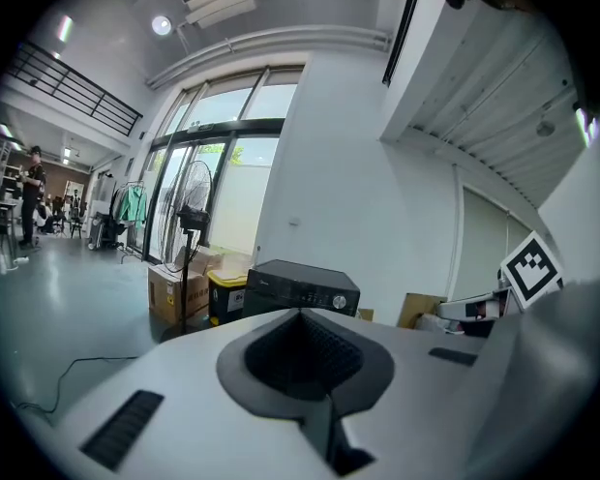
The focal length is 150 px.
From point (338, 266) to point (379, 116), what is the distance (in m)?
1.890

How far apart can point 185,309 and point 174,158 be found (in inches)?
108.18

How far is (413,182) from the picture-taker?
1.314m

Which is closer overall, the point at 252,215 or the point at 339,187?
the point at 339,187

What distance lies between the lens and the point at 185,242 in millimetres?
1929

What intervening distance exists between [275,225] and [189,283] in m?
1.027

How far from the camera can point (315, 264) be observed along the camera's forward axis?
1.427m

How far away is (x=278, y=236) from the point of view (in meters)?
1.478

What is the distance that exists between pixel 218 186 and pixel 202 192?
0.308 meters

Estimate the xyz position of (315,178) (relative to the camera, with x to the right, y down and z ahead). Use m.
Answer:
(0.156, -0.637, 1.438)

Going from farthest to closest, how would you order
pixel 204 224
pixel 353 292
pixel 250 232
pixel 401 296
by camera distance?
pixel 250 232
pixel 401 296
pixel 204 224
pixel 353 292

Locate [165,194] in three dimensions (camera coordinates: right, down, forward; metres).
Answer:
(-2.438, -0.827, 1.998)

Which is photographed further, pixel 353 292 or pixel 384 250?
pixel 384 250

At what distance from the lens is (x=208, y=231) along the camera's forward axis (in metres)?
1.881

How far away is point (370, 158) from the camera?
1368mm

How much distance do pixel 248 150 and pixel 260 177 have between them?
527mm

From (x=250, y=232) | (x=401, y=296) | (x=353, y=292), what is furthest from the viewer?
(x=250, y=232)

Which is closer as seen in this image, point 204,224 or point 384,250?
point 204,224

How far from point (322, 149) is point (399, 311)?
1.956m

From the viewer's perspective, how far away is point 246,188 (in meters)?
1.825

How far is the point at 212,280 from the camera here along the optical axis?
123.1cm

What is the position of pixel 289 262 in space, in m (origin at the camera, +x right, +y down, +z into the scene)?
(-0.083, 0.186, 1.176)

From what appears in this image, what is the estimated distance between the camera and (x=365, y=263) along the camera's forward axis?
1372 mm
